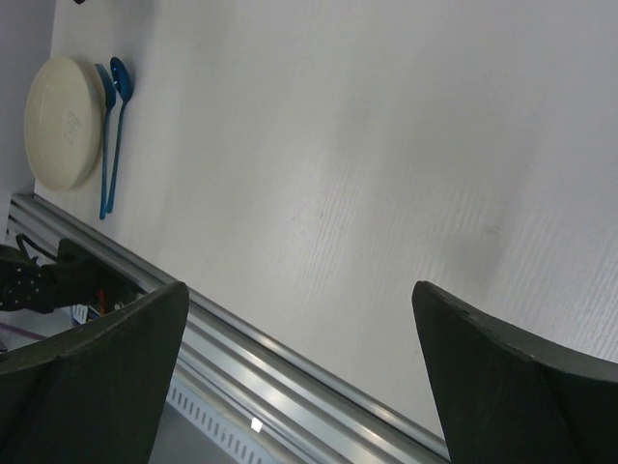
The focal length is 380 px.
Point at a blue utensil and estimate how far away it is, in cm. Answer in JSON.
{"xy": [110, 92], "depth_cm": 52.3}
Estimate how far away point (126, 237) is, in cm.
52.0
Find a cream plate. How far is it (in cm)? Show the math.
Pixel: (63, 106)
Endpoints: (62, 57), (62, 189)
Size in pixels = 189 - 57 = 132 px
Actual size ≈ 19.9 cm
Depth = focal length · actual size / size in pixels = 380 · 19.9 / 132 = 57.3 cm
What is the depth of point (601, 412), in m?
0.056
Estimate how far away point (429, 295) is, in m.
0.132
